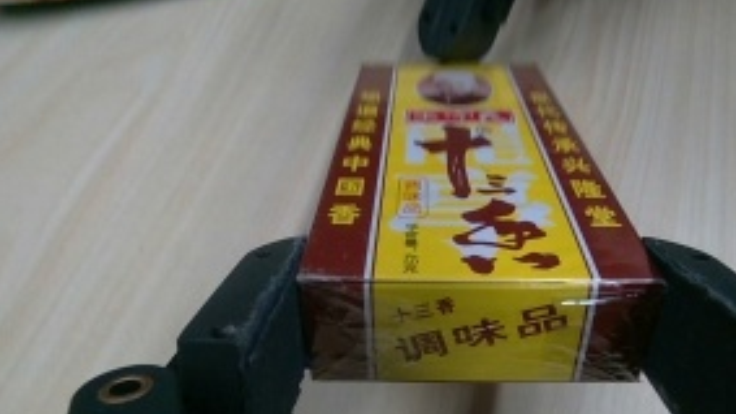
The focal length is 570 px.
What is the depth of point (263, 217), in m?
0.18
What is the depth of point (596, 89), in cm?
21.3
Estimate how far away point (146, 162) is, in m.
0.19
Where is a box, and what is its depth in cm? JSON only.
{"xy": [479, 277], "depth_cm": 8.4}
